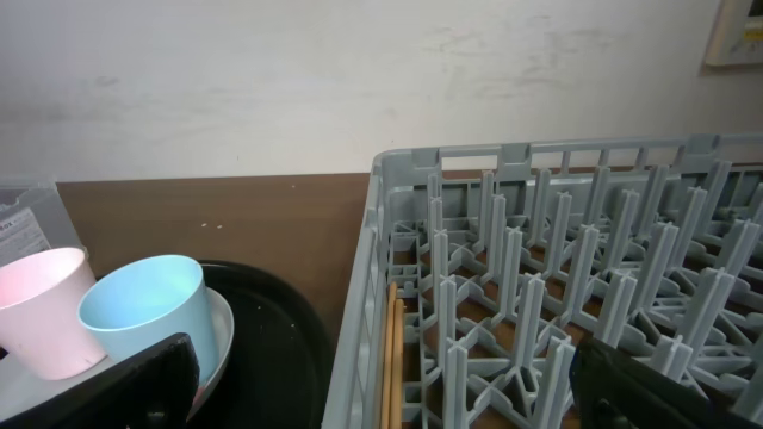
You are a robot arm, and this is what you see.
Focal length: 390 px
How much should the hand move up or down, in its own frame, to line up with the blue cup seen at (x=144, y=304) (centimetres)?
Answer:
down: 10.8
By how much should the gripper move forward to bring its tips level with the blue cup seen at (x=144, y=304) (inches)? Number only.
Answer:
6.2
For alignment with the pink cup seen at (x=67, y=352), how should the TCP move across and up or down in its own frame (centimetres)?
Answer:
left: 23.2, down: 14.1
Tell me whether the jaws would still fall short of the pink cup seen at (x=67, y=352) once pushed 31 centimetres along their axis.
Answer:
Nope.
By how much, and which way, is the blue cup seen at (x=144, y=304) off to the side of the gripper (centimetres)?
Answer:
left: 17.4
